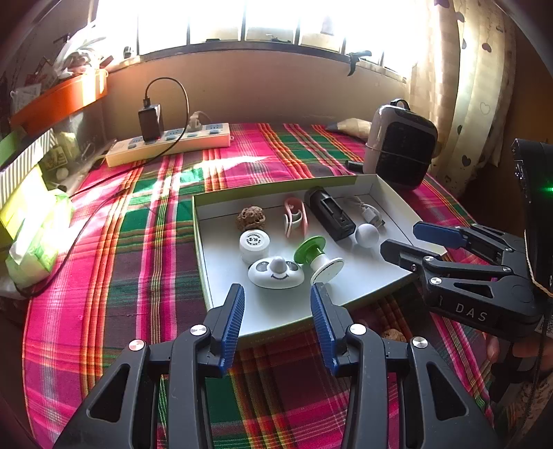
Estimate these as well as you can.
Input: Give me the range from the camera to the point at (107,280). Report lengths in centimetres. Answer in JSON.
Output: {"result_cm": 16.1}
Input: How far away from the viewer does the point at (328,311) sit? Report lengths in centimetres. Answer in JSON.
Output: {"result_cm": 9.2}
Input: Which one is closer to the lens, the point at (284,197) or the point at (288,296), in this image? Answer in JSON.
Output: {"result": "point at (288,296)"}
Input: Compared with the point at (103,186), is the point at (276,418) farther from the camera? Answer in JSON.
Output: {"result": false}
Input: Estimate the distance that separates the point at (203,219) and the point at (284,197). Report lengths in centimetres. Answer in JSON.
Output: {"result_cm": 9.4}
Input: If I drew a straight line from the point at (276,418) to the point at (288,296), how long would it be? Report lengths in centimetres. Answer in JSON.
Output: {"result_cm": 10.1}
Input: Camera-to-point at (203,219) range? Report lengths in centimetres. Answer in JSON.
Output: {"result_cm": 22.4}
